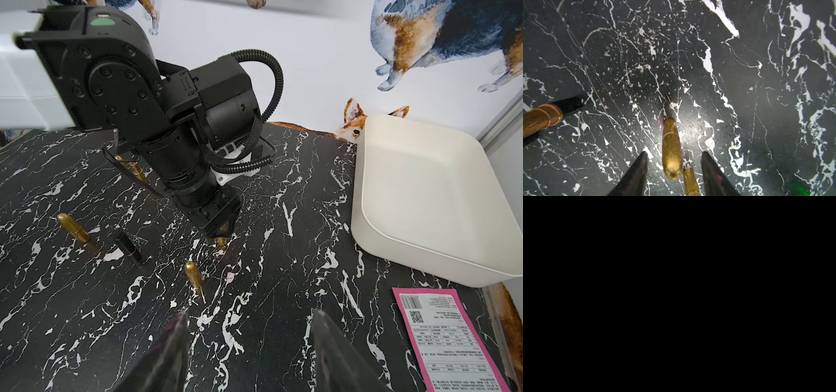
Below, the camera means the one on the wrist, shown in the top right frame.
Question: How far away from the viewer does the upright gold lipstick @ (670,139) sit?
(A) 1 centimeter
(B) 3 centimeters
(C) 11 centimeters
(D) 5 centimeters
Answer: C

